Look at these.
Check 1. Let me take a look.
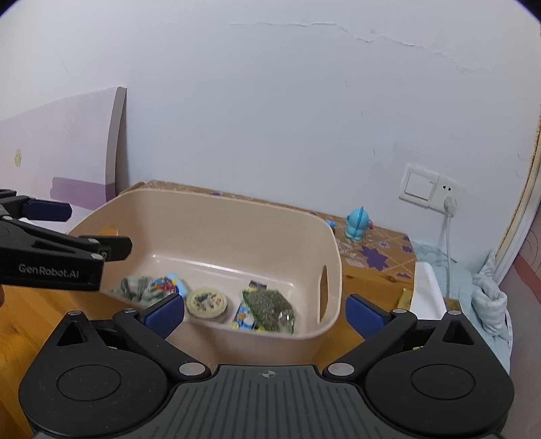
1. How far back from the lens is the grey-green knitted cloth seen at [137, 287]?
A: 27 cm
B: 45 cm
A: 27 cm
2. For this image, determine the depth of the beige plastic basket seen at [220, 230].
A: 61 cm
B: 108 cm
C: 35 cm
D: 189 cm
C: 35 cm
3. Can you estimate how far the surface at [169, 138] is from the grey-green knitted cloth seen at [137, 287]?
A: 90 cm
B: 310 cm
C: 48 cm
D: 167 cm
C: 48 cm
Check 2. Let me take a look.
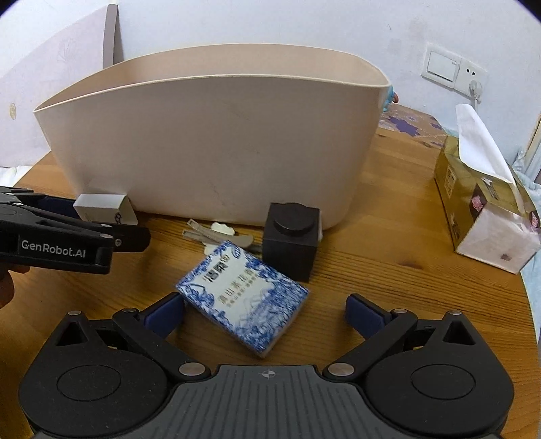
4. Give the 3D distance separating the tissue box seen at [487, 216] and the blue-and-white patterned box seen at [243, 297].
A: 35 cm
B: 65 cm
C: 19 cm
C: 19 cm
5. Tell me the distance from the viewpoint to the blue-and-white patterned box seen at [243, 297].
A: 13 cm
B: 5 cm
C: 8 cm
A: 13 cm
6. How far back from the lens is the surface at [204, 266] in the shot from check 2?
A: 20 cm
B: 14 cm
B: 14 cm
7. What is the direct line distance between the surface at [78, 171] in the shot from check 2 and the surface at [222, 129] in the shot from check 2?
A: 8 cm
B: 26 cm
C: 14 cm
C: 14 cm
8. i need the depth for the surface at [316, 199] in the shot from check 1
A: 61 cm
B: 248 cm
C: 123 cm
A: 61 cm
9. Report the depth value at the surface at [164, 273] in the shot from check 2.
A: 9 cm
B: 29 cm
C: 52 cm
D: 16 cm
D: 16 cm
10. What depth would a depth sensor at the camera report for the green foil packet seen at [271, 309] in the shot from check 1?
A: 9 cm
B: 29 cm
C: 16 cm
B: 29 cm
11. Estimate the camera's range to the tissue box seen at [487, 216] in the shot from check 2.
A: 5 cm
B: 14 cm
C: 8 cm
B: 14 cm
